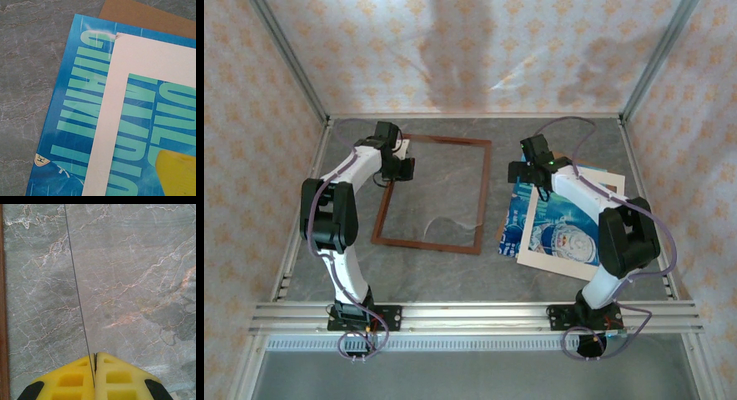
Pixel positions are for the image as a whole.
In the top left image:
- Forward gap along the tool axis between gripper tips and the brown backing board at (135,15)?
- around 6.6in
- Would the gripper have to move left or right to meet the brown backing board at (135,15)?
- right
